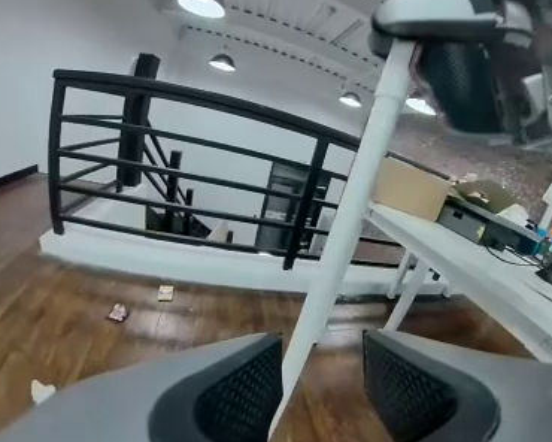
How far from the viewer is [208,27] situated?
14.742 ft

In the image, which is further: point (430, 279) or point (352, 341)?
point (430, 279)

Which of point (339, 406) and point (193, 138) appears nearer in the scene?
point (339, 406)

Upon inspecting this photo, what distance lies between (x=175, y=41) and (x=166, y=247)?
5.792m

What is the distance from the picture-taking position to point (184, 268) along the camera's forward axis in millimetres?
1257

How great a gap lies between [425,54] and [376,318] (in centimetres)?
146.5

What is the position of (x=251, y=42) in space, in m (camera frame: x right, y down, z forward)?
(-0.817, -4.551, 5.018)

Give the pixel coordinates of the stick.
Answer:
(346, 209)

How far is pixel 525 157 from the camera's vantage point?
188.5cm

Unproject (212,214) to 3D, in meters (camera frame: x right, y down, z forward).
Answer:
(-0.343, -0.036, 1.231)

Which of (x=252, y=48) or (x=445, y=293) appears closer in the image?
(x=445, y=293)

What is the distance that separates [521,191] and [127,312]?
13.745 feet

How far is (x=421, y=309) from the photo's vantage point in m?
1.412

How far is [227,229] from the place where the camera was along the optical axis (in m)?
5.927

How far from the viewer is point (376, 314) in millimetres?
1309

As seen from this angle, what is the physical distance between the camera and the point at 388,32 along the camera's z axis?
0.107 meters

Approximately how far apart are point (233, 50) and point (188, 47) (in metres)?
1.153

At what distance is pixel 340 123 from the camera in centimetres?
622.1
